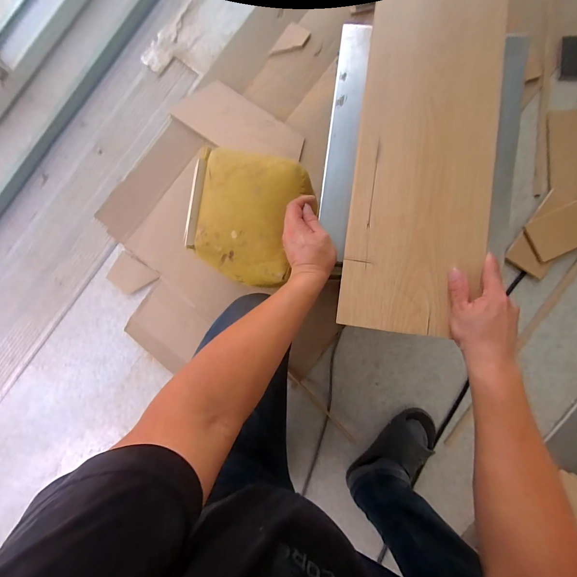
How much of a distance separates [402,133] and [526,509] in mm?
502

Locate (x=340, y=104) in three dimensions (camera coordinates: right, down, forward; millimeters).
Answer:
(87, -305, 473)

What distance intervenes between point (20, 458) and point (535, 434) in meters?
1.193

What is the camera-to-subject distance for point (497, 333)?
366 millimetres

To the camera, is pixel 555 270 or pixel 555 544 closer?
pixel 555 544

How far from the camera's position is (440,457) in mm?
727

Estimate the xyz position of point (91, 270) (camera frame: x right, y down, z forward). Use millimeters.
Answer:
(-555, -51, 804)

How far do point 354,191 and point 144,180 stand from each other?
62.4 centimetres

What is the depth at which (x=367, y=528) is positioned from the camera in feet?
2.376

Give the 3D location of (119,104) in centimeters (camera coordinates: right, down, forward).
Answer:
(-46.5, -50.6, 78.7)

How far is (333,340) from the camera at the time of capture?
74.0cm

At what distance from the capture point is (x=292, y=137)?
2.453 feet

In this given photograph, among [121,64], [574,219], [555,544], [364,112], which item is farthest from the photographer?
[121,64]

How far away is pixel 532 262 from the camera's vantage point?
2.284 feet

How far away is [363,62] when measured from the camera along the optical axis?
0.470 meters

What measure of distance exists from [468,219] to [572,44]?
2.358 feet

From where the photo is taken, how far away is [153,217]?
2.596 feet

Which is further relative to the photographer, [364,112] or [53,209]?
[53,209]

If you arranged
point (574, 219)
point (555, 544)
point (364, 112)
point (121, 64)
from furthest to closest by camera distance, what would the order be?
point (121, 64) → point (574, 219) → point (364, 112) → point (555, 544)

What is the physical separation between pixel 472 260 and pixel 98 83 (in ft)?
3.388

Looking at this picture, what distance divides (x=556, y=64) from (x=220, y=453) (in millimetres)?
1130

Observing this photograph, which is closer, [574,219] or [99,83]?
[574,219]

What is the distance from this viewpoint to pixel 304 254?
1.418ft
